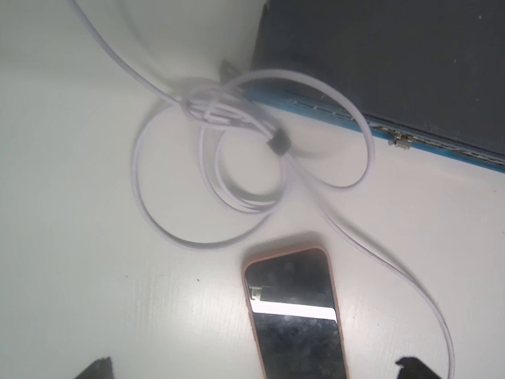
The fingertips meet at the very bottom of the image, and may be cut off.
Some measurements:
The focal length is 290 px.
The phone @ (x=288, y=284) is located 0.150 meters from the end effector's fingertips.
